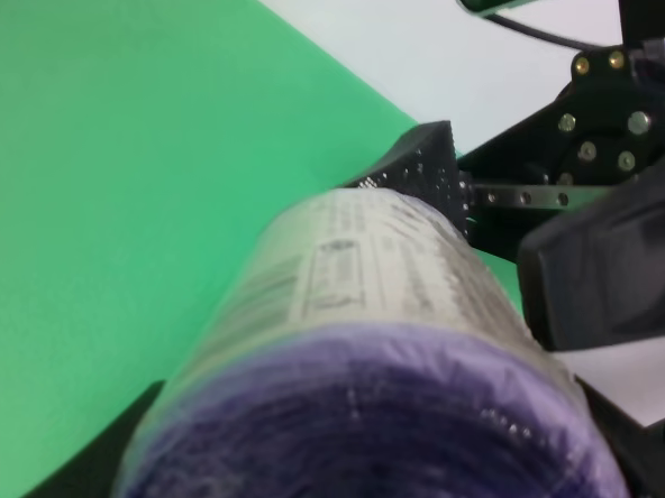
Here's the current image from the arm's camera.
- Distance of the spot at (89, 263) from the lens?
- 0.405 meters
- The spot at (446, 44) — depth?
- 0.560 meters
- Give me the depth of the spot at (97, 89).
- 0.450 meters
